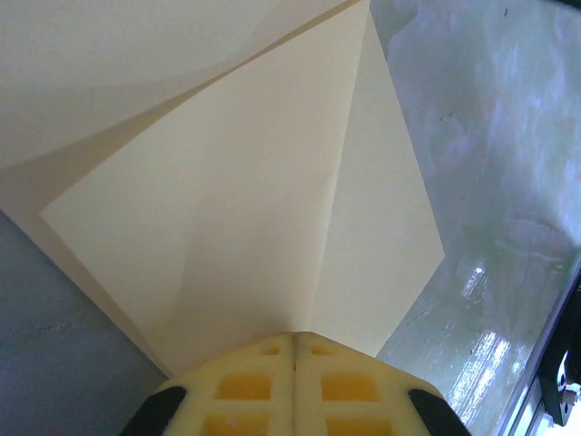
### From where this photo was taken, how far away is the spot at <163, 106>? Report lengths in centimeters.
roughly 6.8 centimeters

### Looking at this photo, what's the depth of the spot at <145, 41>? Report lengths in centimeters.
roughly 6.5 centimeters

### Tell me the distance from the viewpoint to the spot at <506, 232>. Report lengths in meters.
roughly 0.179 meters

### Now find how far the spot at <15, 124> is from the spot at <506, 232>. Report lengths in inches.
roughly 7.8 inches

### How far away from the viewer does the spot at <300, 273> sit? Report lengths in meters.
roughly 0.095 meters

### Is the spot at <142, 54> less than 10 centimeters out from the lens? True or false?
true

